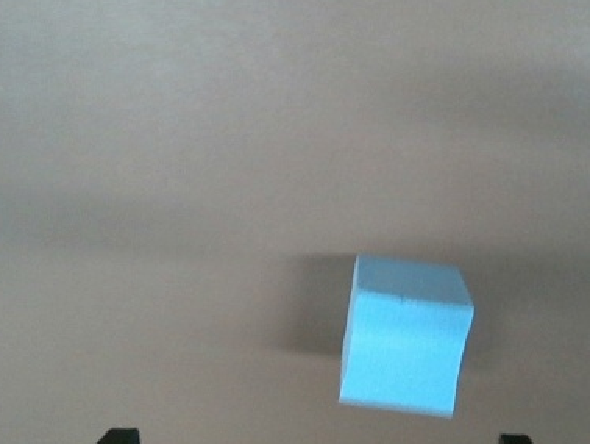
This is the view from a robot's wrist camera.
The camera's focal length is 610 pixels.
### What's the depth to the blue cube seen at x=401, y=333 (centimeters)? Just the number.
29.1

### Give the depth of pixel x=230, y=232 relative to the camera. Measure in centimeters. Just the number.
34.6

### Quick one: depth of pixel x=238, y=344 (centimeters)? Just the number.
36.3

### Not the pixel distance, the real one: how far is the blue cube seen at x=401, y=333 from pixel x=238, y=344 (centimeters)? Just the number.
11.4

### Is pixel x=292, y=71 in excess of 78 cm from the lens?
no

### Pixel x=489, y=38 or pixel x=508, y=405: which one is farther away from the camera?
pixel x=508, y=405

